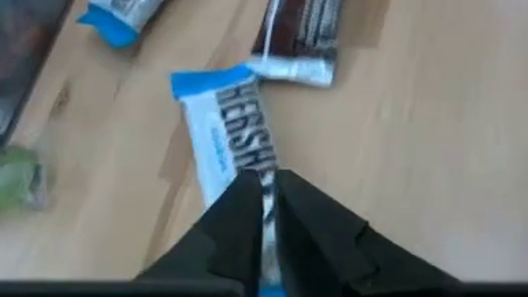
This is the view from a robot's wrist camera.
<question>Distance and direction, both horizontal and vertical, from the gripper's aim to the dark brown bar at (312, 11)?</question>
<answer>21 mm to the right and 34 mm up.</answer>
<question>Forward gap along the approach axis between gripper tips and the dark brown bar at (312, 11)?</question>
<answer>About 69 mm.</answer>
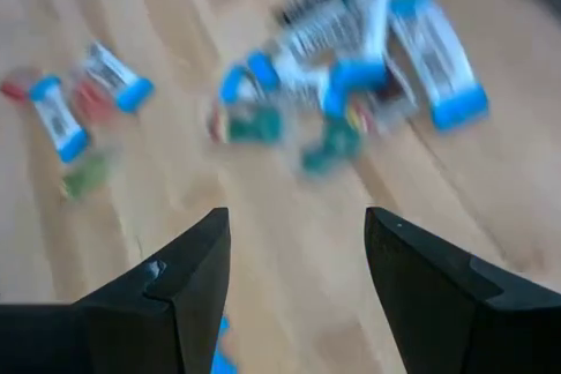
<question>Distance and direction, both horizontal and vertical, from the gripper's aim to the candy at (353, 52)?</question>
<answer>44 mm to the right and 37 mm up.</answer>
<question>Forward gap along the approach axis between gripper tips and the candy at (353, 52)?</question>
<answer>About 161 mm.</answer>
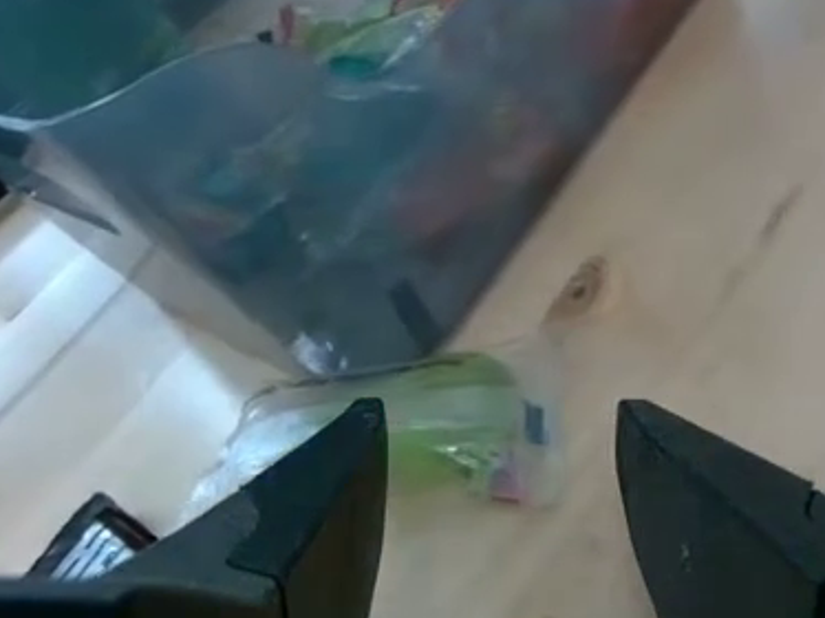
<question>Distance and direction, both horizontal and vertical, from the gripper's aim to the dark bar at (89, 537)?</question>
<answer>83 mm to the left and 40 mm down.</answer>
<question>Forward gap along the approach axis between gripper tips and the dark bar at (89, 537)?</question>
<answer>About 25 mm.</answer>
